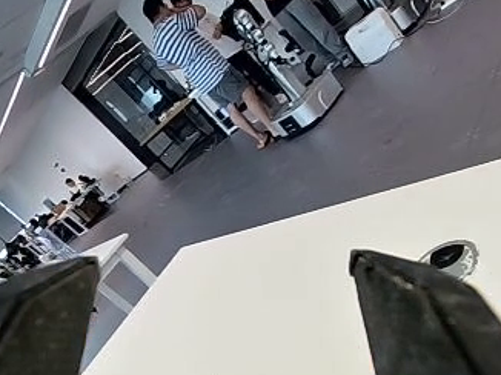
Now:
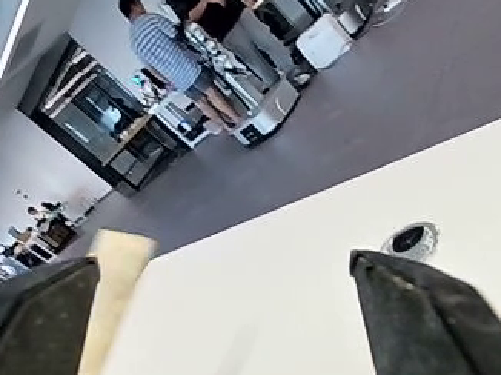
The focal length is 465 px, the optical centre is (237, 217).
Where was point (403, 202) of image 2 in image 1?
[442, 219]
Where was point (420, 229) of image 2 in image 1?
[459, 248]
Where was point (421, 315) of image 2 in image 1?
on the gripper
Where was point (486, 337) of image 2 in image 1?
on the gripper
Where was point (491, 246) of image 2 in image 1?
out of view
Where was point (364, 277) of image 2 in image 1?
on the gripper
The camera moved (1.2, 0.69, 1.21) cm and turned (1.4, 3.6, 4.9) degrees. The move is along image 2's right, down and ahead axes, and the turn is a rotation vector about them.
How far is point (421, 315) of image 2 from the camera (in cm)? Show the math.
In image 1: it moves with the camera, so can't triangulate
Depth by eye ~ 7.2 cm
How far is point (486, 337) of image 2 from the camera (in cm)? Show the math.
In image 1: it moves with the camera, so can't triangulate
Depth by eye ~ 6.5 cm
